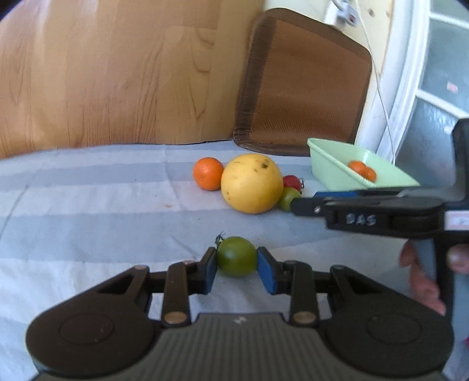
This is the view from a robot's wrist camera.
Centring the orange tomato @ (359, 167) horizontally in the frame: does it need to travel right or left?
Left
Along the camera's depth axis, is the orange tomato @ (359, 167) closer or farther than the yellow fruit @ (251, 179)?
Farther
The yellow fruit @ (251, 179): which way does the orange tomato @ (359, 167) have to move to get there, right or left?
Left
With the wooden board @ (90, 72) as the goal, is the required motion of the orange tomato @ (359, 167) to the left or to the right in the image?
Left
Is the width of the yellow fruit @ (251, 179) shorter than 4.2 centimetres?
No
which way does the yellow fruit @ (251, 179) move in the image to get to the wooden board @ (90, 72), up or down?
Up
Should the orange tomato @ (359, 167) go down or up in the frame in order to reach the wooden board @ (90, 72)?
Up
